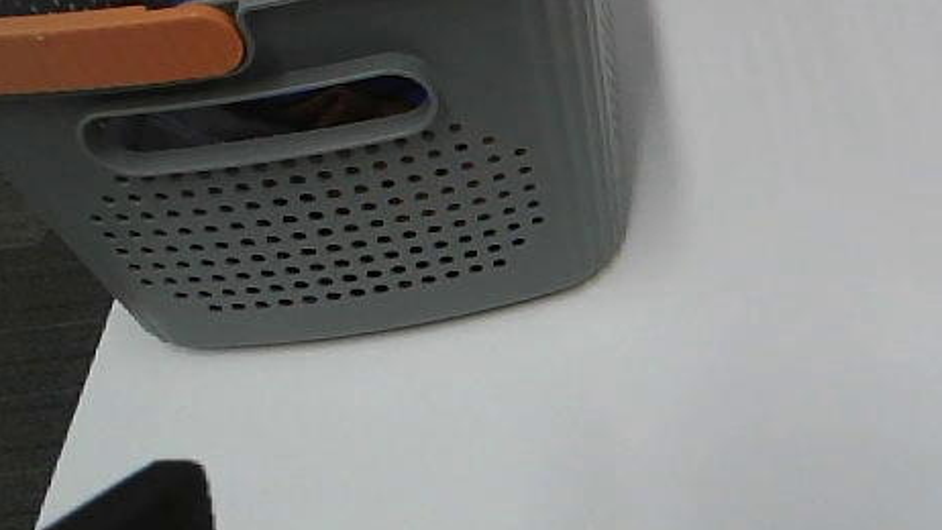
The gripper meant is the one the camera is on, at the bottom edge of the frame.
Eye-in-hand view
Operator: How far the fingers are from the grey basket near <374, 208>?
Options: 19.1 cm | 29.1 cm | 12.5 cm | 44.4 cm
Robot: 29.1 cm
